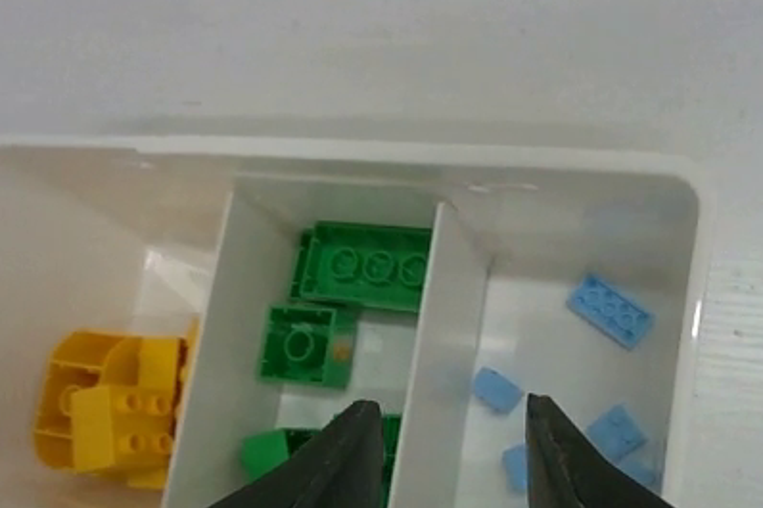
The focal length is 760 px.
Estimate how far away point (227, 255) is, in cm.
29.1
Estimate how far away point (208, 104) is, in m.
0.383
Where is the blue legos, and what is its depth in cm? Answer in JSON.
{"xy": [610, 309], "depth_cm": 29.6}
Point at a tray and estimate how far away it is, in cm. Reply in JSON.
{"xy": [323, 156], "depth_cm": 24.6}
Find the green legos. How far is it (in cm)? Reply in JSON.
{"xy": [361, 265], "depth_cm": 30.7}
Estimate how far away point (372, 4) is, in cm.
36.6
